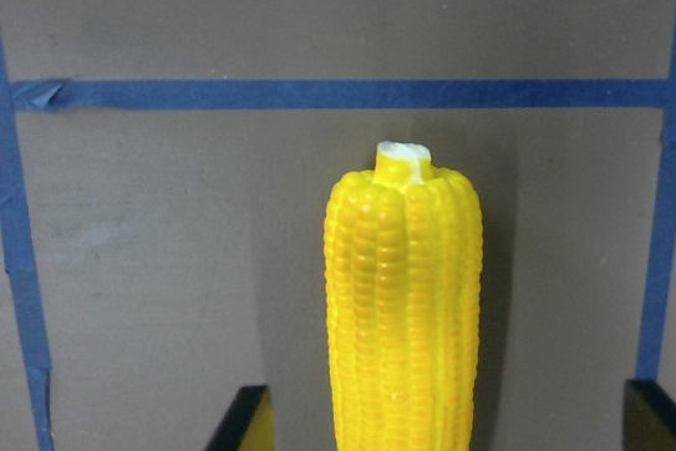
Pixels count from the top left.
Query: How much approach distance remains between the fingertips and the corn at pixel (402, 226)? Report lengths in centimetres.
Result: 1.3 cm
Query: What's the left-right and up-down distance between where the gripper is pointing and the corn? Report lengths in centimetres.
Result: Left by 1.1 cm, up by 4.5 cm
